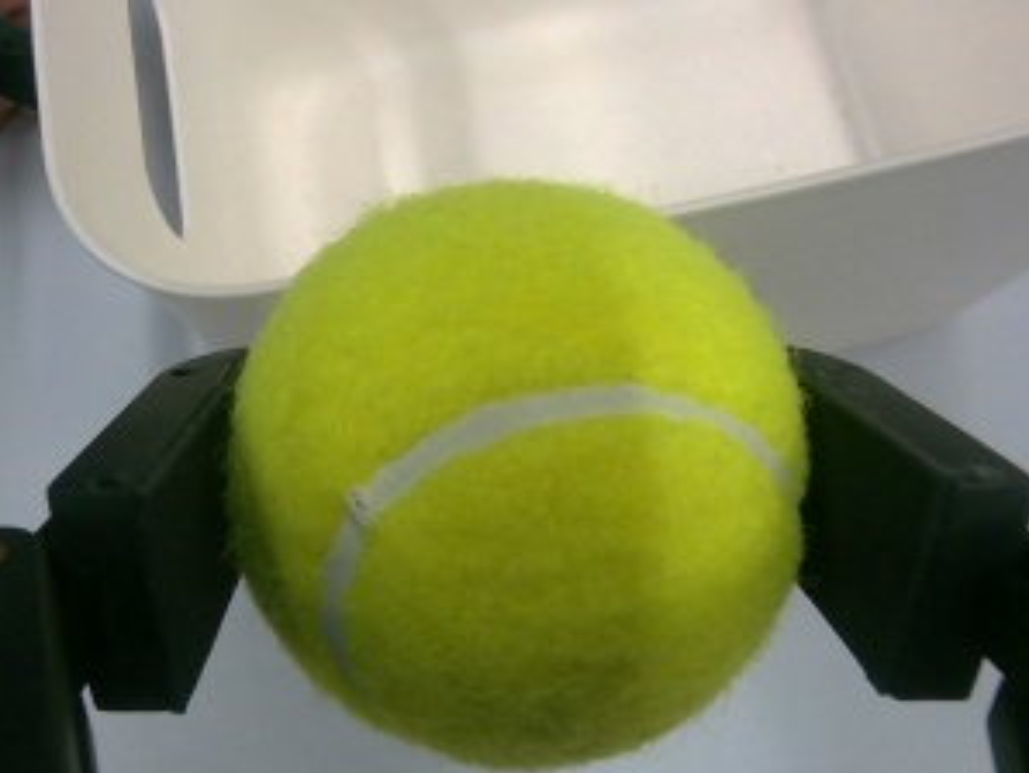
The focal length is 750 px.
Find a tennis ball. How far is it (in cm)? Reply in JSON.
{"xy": [519, 457], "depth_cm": 7.0}
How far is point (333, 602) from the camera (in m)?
0.075
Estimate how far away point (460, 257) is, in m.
0.078
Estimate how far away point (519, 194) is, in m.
0.084
